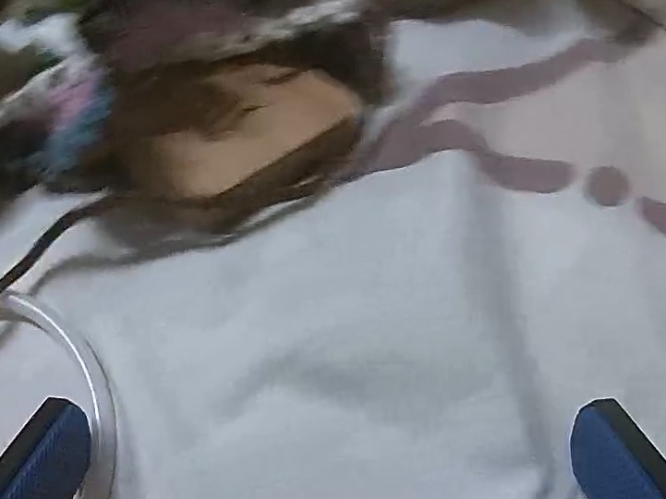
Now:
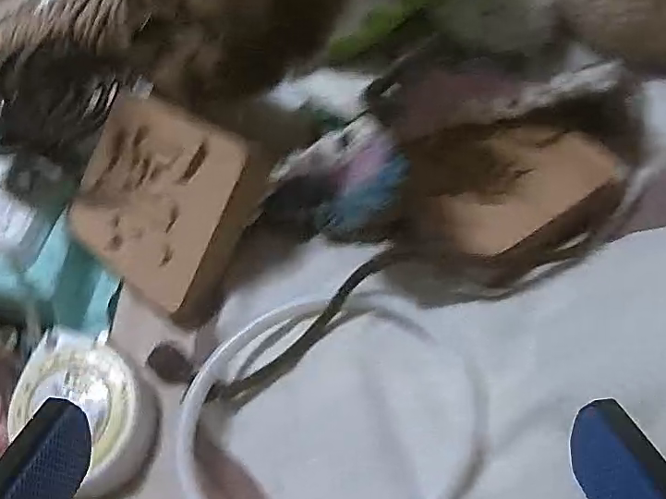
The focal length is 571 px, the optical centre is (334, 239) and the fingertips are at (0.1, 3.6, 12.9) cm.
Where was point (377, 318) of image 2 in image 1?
[90, 271]
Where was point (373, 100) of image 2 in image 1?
[85, 29]
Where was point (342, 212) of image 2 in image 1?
[52, 156]
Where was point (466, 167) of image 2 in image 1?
[189, 104]
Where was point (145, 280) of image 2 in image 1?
out of view
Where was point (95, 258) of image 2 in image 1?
out of view
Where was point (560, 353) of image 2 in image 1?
[289, 301]
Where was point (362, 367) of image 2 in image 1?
[76, 326]
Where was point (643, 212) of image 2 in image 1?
[385, 151]
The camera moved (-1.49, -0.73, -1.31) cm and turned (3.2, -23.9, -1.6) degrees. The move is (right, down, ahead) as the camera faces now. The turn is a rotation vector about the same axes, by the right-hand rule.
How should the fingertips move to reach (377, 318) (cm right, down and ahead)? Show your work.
In image 1: (90, 271)
Lens distortion: too large to triangulate
Estimated depth ~ 16.8 cm
Right of the camera = (x - centre x) * depth / focal length = (377 - 334) * 16.8 / 571 = 1.3 cm
Down from the camera = (y - centre y) * depth / focal length = (318 - 239) * 16.8 / 571 = 2.3 cm
Offset = (right, down, depth) - fingertips = (1.3, 2.3, 16.8) - (0.1, 3.6, 12.9) = (1.2, -1.3, 3.9) cm
Between the fingers? no
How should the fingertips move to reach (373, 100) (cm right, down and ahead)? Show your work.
In image 1: (85, 29)
Lens distortion: too large to triangulate
Estimated depth ~ 15.8 cm
Right of the camera = (x - centre x) * depth / focal length = (373 - 334) * 15.8 / 571 = 1.1 cm
Down from the camera = (y - centre y) * depth / focal length = (100 - 239) * 15.8 / 571 = -3.8 cm
Offset = (right, down, depth) - fingertips = (1.1, -3.8, 15.8) - (0.1, 3.6, 12.9) = (1.0, -7.4, 2.9) cm
Between the fingers? no
